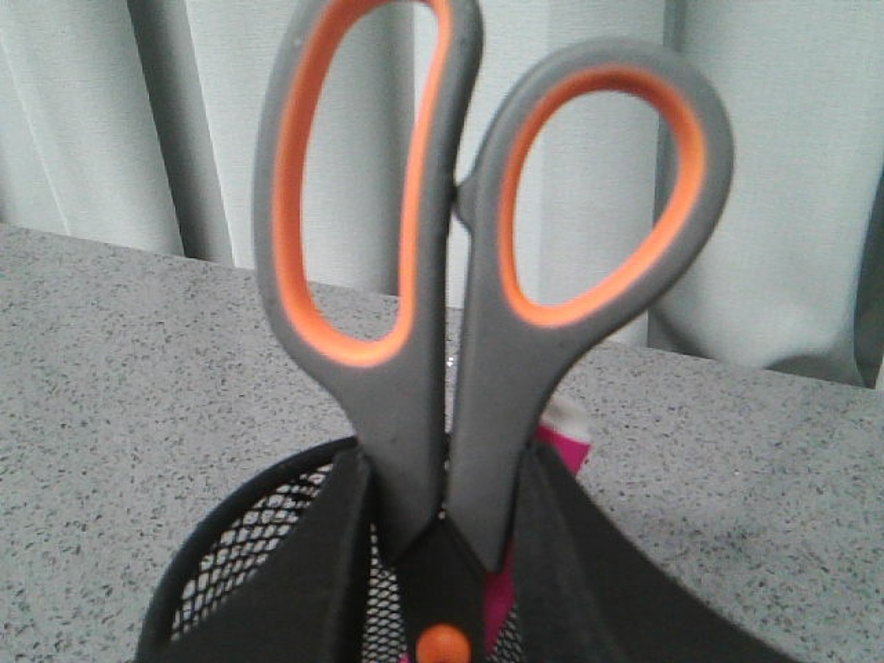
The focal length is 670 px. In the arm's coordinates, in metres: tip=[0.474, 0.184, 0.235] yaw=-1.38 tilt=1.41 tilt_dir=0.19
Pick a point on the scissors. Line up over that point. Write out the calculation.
Scissors: pixel (495, 352)
Where the gripper would land: (451, 501)
Error right in the picture ≈ 0.006 m
Error up in the picture ≈ -0.003 m
Picture right, in the arm's axes = (cos(yaw), sin(yaw)) = (cos(-1.38), sin(-1.38)) = (0.190, -0.982)
Picture up, in the arm's axes = (-sin(yaw), cos(yaw)) = (0.982, 0.190)
Move = error right · picture right + error up · picture up = 0.006 · (0.190, -0.982) + (-0.003) · (0.982, 0.190) = (-0.002, -0.006) m
Goal = tip + move = (0.474, 0.184) + (-0.002, -0.006) = (0.472, 0.178) m
Distance to move = √((-0.002)² + (-0.006)²) = 0.006 m
Lined up before the move (within 0.02 m)? 0.006 < 0.02, so yes
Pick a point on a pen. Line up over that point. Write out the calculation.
Pen: pixel (561, 442)
Where the gripper would land: (451, 501)
Error right in the picture ≈ 0.021 m
Error up in the picture ≈ 0.006 m
Picture right, in the arm's axes = (cos(yaw), sin(yaw)) = (cos(-1.38), sin(-1.38)) = (0.190, -0.982)
Picture up, in the arm's axes = (-sin(yaw), cos(yaw)) = (0.982, 0.190)
Move = error right · picture right + error up · picture up = 0.021 · (0.190, -0.982) + 0.006 · (0.982, 0.190) = (0.010, -0.019) m
Goal = tip + move = (0.474, 0.184) + (0.010, -0.019) = (0.484, 0.165) m
Distance to move = √(0.010² + (-0.019)²) = 0.021 m
Lined up before the move (within 0.02 m)? 0.021 ≥ 0.02, so no
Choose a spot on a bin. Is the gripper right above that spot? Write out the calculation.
Bin: pixel (234, 553)
Where the gripper would land: (451, 501)
Error right in the picture ≈ -0.044 m
Error up in the picture ≈ 0.011 m, ignoring height (the point only appears below the landing spot because of the viewpoint)
Picture right, in the arm's axes = (cos(yaw), sin(yaw)) = (cos(-1.38), sin(-1.38)) = (0.190, -0.982)
Picture up, in the arm's axes = (-sin(yaw), cos(yaw)) = (0.982, 0.190)
Move = error right · picture right + error up · picture up = -0.044 · (0.190, -0.982) + 0.011 · (0.982, 0.190) = (0.002, 0.045) m
Goal = tip + move = (0.474, 0.184) + (0.002, 0.045) = (0.476, 0.229) m
Distance to move = √(0.002² + 0.045²) = 0.045 m
Lined up (within 0.02 m)? 0.045 ≥ 0.02, so no
